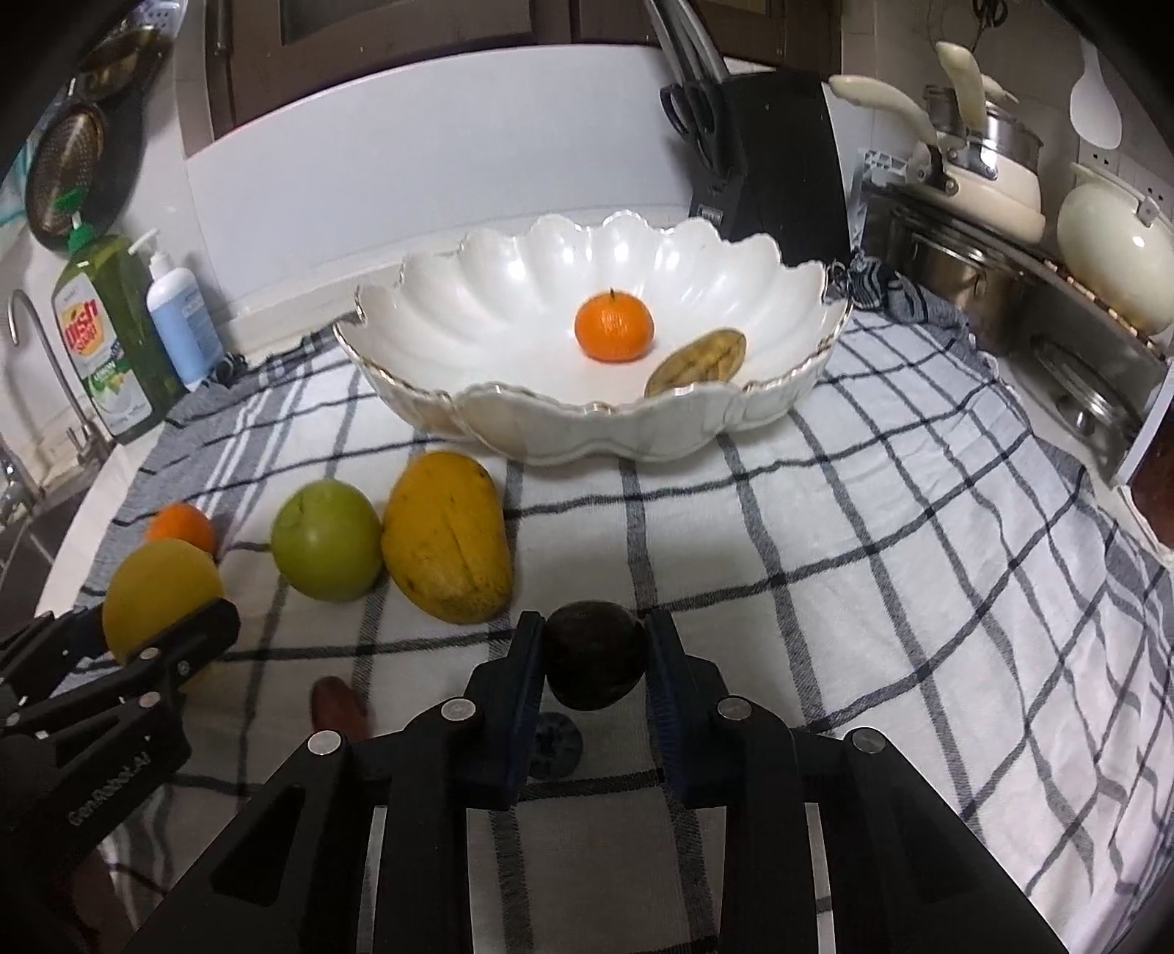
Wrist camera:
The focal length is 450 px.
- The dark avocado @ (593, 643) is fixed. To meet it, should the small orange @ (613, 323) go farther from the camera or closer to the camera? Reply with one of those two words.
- Closer
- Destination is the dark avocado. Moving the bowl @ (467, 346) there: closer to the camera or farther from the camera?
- Closer
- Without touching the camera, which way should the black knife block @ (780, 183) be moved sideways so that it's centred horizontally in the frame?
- Left
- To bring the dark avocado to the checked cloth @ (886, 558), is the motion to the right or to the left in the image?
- Right
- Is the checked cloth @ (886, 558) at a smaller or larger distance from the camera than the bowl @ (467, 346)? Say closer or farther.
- Closer
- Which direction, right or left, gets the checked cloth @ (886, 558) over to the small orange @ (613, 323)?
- Left
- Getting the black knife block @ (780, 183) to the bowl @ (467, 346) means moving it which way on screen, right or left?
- Left
